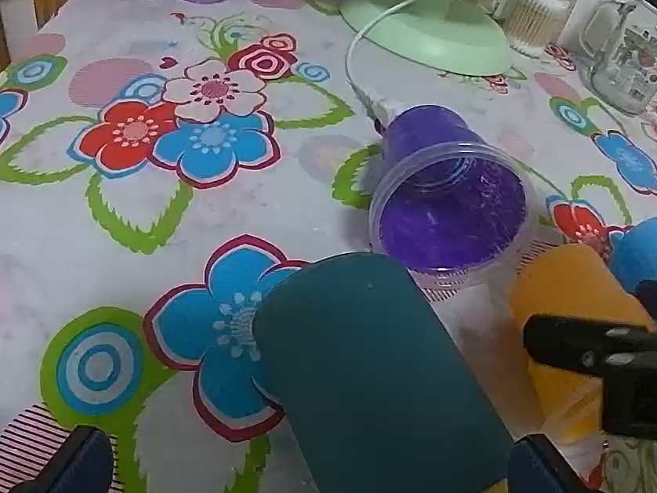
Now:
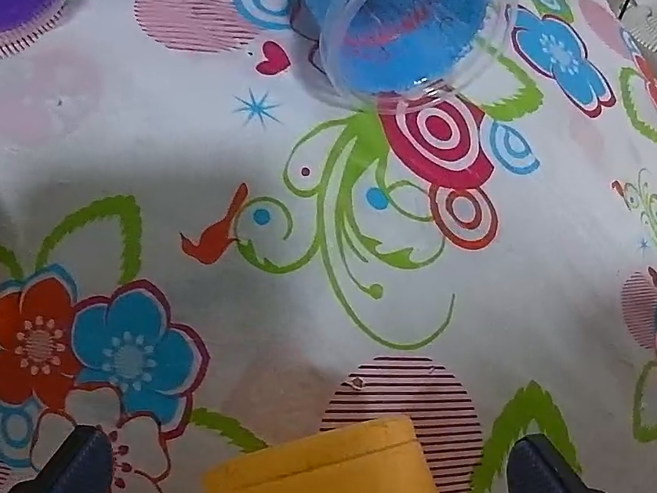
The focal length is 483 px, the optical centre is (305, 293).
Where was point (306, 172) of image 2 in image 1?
hidden
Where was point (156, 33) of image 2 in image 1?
hidden
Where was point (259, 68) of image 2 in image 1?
hidden
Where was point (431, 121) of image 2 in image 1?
out of view
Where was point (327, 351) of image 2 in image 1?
out of view
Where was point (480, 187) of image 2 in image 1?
out of view
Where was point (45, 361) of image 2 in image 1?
out of view
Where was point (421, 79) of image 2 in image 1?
out of view
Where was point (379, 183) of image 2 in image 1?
out of view
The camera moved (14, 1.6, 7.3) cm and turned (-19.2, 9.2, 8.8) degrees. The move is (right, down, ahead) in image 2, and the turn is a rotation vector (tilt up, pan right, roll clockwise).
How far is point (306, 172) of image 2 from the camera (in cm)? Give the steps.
Match in image 1: hidden, so can't triangulate
Estimated depth ≈ 16.3 cm
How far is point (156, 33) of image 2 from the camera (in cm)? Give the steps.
Match in image 1: hidden, so can't triangulate
Estimated depth ≈ 16.7 cm
